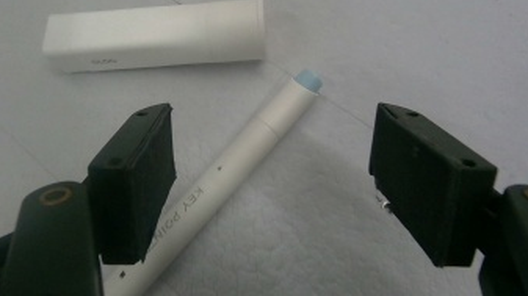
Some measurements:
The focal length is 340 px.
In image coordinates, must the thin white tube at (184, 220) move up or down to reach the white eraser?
up
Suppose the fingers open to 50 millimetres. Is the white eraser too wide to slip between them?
No.
